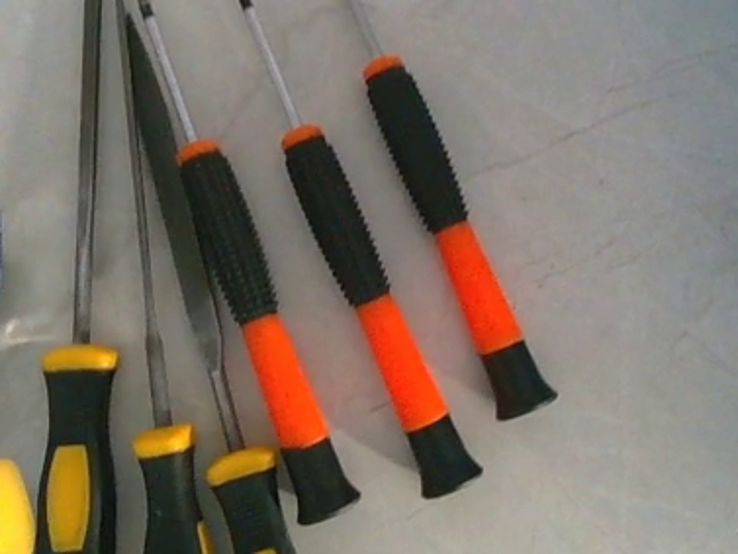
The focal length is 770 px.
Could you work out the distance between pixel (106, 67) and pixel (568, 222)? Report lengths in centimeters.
Around 12.7 centimetres, point to point.

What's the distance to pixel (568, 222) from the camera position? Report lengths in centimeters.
20.0 centimetres.

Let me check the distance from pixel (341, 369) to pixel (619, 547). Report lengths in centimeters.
Roughly 8.3 centimetres.

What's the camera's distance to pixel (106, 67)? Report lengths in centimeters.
19.8 centimetres.

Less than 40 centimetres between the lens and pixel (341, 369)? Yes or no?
yes

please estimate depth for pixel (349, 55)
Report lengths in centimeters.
Depth: 20.1 centimetres.

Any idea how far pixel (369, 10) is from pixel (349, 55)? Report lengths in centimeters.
approx 1.4 centimetres

